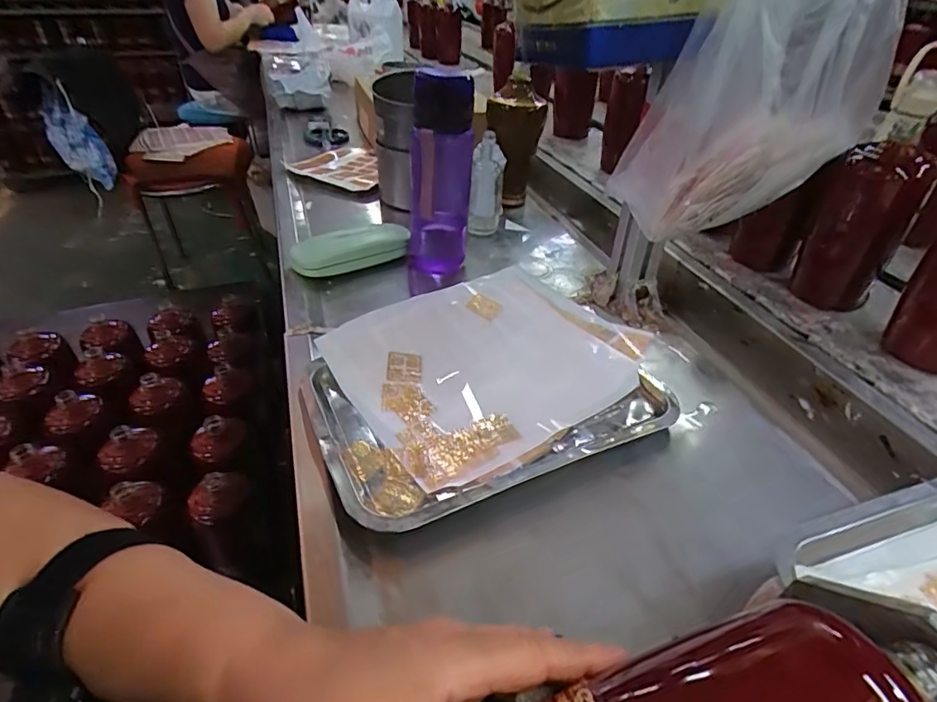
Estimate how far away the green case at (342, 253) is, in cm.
66.3
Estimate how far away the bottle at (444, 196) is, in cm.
61.6
